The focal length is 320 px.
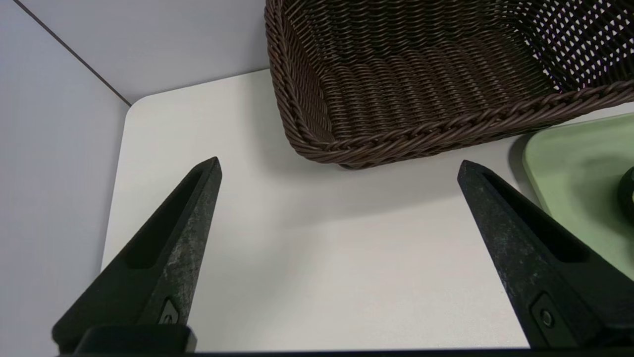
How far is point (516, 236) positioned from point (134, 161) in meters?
0.40

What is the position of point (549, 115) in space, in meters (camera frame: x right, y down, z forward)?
(0.158, -0.041, 0.212)

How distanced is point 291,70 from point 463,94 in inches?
7.29

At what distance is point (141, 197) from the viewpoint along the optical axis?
354 mm

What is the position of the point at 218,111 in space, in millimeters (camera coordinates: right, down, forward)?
(-117, -79, 389)

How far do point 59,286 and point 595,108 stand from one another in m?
0.45

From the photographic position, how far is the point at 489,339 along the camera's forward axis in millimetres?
245

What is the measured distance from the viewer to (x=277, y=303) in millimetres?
283

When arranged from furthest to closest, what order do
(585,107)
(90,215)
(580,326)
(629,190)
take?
1. (90,215)
2. (629,190)
3. (585,107)
4. (580,326)

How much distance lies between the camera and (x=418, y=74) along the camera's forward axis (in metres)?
0.35

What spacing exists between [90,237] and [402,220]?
31.6 centimetres

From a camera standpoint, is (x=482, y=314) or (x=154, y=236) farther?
(x=482, y=314)

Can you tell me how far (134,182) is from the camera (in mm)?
364

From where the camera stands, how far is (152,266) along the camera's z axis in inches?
2.85

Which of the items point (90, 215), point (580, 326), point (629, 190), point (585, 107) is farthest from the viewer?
point (90, 215)

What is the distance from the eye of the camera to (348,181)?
32.1 cm

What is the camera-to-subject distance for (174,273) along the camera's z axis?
7.7 cm

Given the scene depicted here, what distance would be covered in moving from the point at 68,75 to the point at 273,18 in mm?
234

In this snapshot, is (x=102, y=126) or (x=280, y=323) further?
(x=102, y=126)

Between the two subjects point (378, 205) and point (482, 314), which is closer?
point (482, 314)

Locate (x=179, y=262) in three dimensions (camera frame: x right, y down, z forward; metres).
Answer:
(-0.034, 0.021, 0.080)

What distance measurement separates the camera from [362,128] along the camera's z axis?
13.07 inches

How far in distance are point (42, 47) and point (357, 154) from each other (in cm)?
33.4
